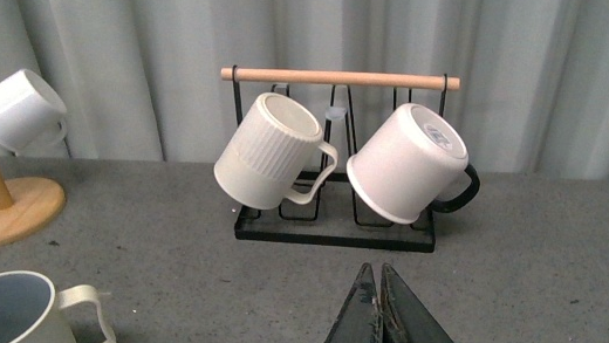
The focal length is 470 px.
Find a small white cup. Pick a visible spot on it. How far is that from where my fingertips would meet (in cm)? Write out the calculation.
Where the fingertips would meet: pixel (362, 275), depth ~ 10.0 cm
Small white cup: pixel (19, 109), depth ~ 49.3 cm
Ahead = object depth - fingertip depth = 49.3 - 10.0 = 39.3 cm
Right of the fingertips ~ -33.5 cm
Down from the fingertips ~ -8.8 cm
Distance = sqrt(ahead**2 + right**2 + down**2) = sqrt(39.3**2 + (-33.5)**2 + (-8.8)**2) = 52.4 cm
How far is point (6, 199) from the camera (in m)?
0.561
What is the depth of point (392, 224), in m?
0.538
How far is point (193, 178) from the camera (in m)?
0.639
